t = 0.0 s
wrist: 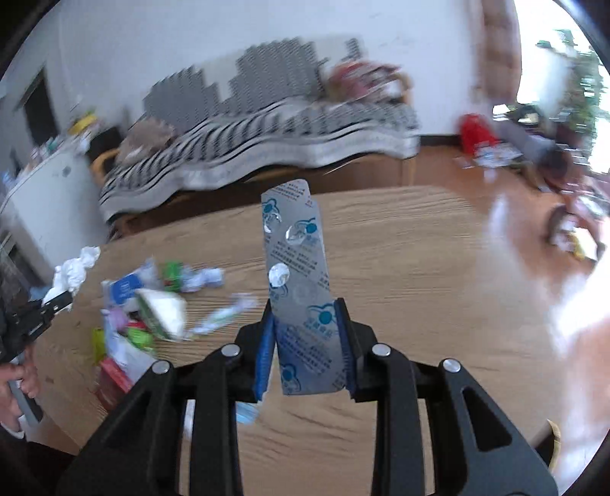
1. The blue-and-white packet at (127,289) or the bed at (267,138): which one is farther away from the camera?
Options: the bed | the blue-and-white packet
the bed
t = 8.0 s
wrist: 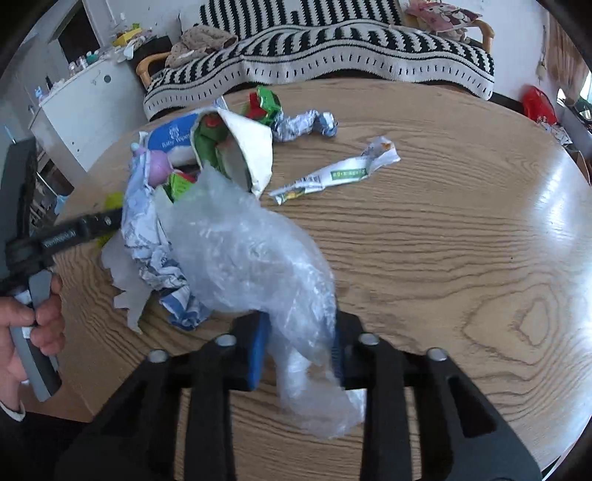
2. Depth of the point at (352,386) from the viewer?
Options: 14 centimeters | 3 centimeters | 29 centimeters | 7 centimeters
7 centimeters
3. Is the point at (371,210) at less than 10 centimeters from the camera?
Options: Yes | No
No
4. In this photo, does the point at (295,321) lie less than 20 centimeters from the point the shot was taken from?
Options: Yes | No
Yes
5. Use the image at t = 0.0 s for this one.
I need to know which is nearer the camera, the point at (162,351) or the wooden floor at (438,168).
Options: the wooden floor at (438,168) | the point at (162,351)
the point at (162,351)
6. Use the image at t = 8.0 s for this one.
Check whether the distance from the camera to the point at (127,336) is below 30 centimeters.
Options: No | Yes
Yes
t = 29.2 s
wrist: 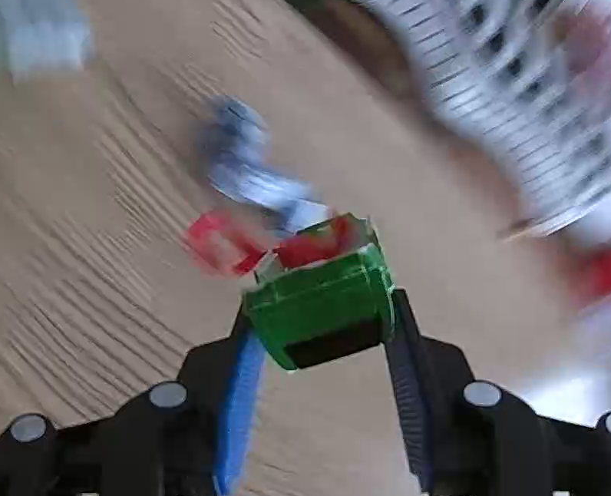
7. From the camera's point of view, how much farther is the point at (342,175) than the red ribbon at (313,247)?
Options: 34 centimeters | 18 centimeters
18 centimeters
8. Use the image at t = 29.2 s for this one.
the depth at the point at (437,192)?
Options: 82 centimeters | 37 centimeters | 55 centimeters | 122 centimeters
37 centimeters
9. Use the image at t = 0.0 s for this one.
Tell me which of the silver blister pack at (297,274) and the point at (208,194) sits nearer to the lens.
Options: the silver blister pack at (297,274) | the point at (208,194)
the silver blister pack at (297,274)
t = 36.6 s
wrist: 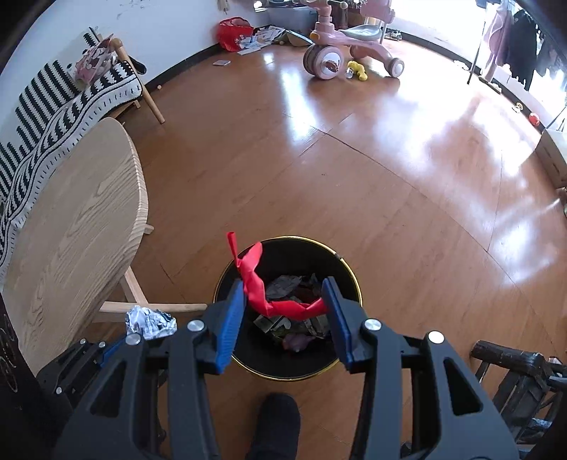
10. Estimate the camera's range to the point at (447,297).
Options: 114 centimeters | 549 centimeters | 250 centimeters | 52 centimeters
52 centimeters
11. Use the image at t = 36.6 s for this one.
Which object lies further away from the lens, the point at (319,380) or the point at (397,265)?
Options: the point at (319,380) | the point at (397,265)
the point at (397,265)
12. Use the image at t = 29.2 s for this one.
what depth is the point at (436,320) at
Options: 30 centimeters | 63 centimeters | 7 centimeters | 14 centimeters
30 centimeters
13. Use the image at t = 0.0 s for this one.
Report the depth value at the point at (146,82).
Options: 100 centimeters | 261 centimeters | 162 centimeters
100 centimeters
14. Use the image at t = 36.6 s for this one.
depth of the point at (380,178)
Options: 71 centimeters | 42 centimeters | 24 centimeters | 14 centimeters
71 centimeters
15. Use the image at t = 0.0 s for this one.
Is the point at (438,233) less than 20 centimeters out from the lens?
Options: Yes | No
No
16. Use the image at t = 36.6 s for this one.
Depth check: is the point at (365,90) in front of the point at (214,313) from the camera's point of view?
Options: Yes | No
No
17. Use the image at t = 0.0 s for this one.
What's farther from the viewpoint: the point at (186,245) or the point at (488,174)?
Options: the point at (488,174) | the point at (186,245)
the point at (488,174)
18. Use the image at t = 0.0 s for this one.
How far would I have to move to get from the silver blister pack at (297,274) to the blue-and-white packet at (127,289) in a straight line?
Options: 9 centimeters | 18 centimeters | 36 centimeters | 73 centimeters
36 centimeters
